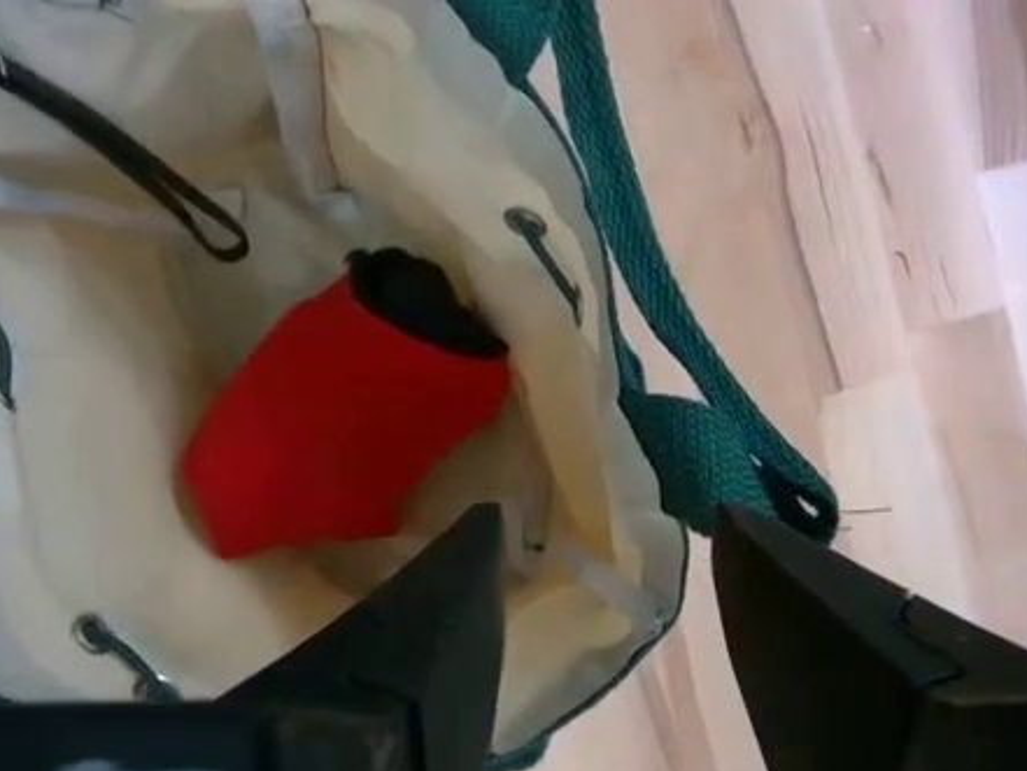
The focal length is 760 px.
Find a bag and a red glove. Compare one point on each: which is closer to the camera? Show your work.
Bag: at (133, 159), depth ~ 18.8 cm
Red glove: at (373, 380), depth ~ 22.2 cm
Depths: 18.8 < 22.2
Answer: bag
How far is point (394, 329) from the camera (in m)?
0.221
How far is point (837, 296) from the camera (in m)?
0.297
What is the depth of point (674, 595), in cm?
14.8
